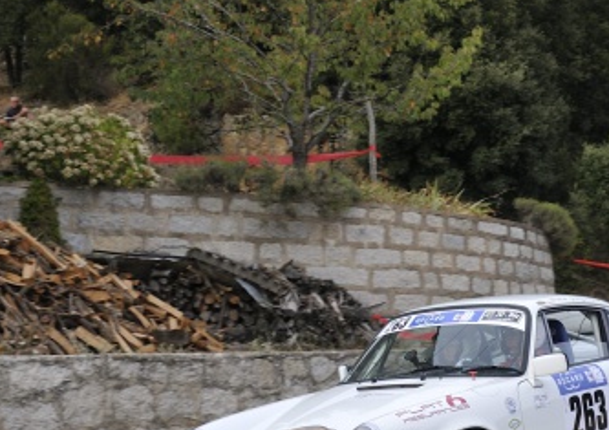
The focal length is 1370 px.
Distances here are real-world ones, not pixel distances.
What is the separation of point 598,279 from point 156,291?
2403 centimetres

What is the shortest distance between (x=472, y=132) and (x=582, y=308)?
25.3 metres

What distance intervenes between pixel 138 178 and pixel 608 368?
9.07 metres

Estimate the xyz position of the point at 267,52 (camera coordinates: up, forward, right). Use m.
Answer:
(2.38, 20.52, -0.52)

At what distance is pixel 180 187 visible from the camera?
1759cm

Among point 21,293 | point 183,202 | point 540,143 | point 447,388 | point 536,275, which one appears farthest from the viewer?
point 540,143

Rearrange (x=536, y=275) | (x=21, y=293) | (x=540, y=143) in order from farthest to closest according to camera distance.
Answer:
(x=540, y=143) > (x=536, y=275) > (x=21, y=293)

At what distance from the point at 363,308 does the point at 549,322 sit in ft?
19.8

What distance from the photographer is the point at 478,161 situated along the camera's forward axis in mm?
35212

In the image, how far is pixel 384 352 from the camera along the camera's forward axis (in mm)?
9737

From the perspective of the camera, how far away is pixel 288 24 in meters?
20.3

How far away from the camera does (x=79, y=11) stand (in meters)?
48.5

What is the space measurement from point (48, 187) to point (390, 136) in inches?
753

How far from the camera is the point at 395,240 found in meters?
18.8

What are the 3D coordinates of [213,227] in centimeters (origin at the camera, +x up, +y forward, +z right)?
(-17, 1760, -115)

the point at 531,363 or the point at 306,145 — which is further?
the point at 306,145

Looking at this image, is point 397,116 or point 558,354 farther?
point 397,116

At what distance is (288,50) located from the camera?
765 inches

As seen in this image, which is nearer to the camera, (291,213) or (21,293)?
(21,293)

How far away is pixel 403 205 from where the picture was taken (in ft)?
62.5

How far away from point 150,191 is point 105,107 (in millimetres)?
26829

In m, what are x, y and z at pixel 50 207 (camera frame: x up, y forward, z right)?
(0.07, 16.20, -2.90)

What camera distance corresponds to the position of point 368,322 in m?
15.3
